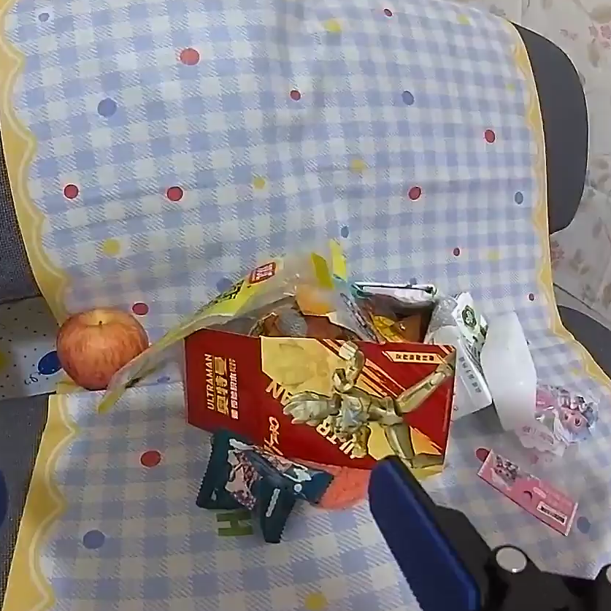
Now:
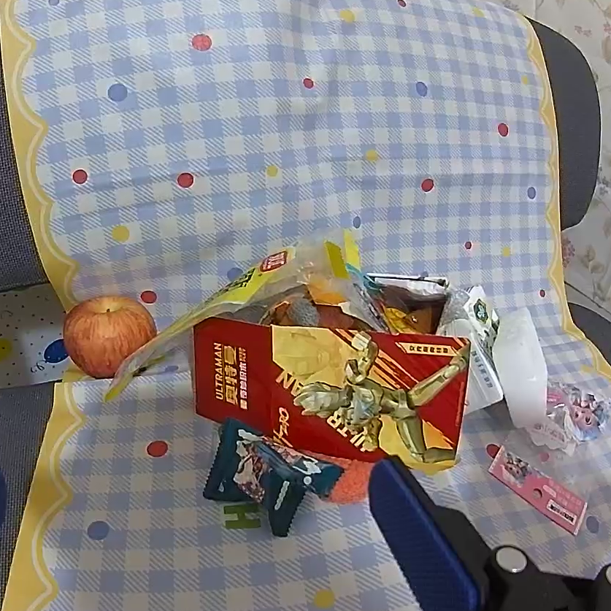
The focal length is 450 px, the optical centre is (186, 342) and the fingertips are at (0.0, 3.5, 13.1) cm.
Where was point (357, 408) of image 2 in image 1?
[345, 416]
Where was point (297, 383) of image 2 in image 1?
[286, 393]
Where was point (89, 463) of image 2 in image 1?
[83, 474]
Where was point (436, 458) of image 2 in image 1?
[425, 463]
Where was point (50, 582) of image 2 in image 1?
[47, 590]
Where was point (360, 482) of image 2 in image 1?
[350, 487]
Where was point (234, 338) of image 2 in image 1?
[224, 349]
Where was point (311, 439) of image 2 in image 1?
[301, 447]
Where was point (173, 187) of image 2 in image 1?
[162, 201]
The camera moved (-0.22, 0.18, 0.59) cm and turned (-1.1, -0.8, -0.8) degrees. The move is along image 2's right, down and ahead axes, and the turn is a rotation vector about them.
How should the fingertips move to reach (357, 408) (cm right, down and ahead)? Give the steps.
In image 1: (345, 416)
Lens distortion: small
With the camera's turn undone = (345, 416) rotated by (1.1, 0.8, 0.8) degrees = (351, 410)
Shift in x = 351 − 357 = -6 px, too small to triangulate
Estimated depth ≈ 25.1 cm
Right of the camera ≈ 10.1 cm
Down from the camera ≈ 3.9 cm
Offset = (right, down, depth) − fingertips = (10.1, 3.9, 25.1) − (0.0, 3.5, 13.1) = (10.1, 0.4, 12.0) cm
Between the fingers? no
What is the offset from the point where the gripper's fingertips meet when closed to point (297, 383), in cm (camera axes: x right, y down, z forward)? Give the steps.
In image 1: (286, 393)
Lens distortion: small
With the camera's turn undone = (286, 393) rotated by (1.1, 0.8, 0.8) degrees = (292, 386)
Shift in x = 292 − 297 = -5 px, too small to triangulate
Estimated depth ≈ 26.6 cm
Right of the camera ≈ 6.7 cm
Down from the camera ≈ 2.5 cm
Offset = (right, down, depth) − fingertips = (6.7, 2.5, 26.6) − (0.0, 3.5, 13.1) = (6.7, -1.0, 13.5) cm
Between the fingers? no
